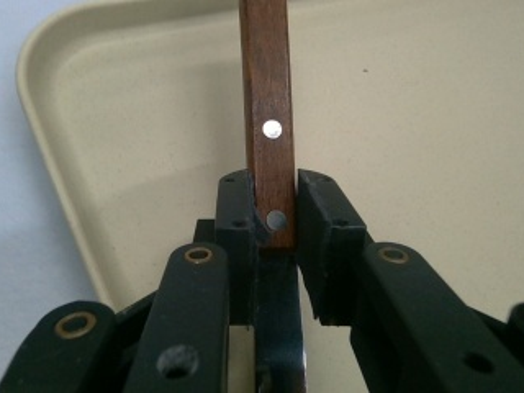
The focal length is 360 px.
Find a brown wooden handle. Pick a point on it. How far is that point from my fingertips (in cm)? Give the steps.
Where the fingertips would meet: at (267, 220), depth ≈ 11.4 cm
Brown wooden handle: at (267, 153), depth ≈ 9.6 cm
Ahead = object depth - fingertip depth = 9.6 - 11.4 = -1.8 cm
Right of the fingertips ≈ -0.1 cm
Down from the fingertips ≈ -1.9 cm
Total distance = √(ahead² + right² + down²) = √((-1.8)² + (-0.1)² + (-1.9)²) = 2.6 cm
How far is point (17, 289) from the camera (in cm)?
10.3
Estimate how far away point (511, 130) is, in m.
0.187
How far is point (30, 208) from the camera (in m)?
0.111
